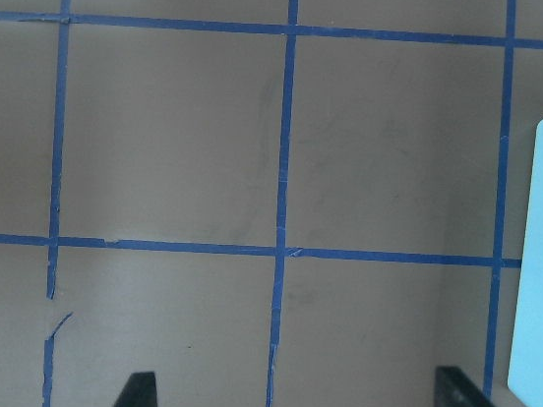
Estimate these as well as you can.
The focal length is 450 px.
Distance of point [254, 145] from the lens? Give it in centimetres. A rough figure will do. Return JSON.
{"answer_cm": 49}
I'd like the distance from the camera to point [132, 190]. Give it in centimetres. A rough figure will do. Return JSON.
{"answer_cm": 49}
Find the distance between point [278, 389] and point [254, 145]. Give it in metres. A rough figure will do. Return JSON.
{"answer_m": 0.27}
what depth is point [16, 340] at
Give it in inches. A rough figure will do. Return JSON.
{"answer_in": 19}
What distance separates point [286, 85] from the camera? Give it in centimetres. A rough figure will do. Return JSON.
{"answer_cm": 49}
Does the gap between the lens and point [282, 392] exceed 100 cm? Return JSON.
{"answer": false}
